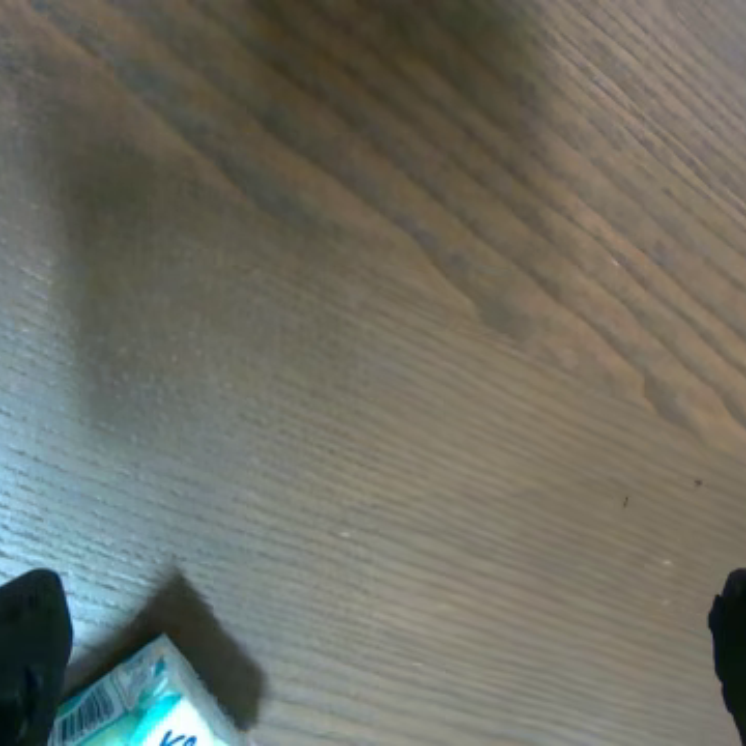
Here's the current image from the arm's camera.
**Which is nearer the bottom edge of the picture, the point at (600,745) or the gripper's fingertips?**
The point at (600,745)

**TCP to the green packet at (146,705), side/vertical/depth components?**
Left 6.2cm, then down 8.3cm, then forward 4.8cm

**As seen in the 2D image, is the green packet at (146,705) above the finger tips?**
No

